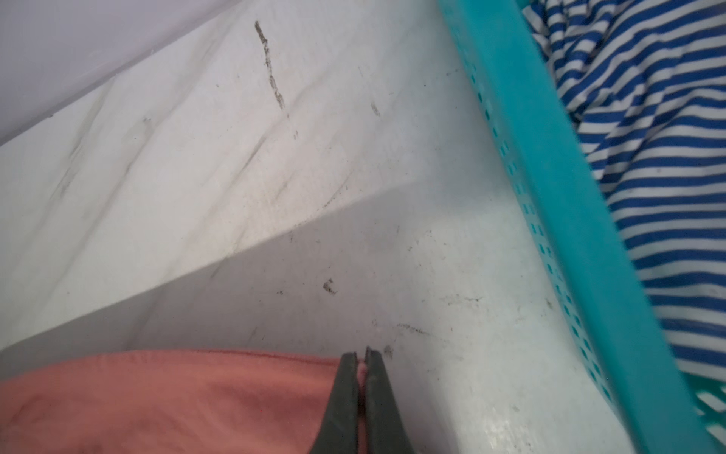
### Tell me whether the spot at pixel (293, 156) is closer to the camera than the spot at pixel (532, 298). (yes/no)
No

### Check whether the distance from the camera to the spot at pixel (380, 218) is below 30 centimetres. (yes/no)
Yes

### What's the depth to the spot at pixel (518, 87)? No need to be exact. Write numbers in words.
Seven centimetres

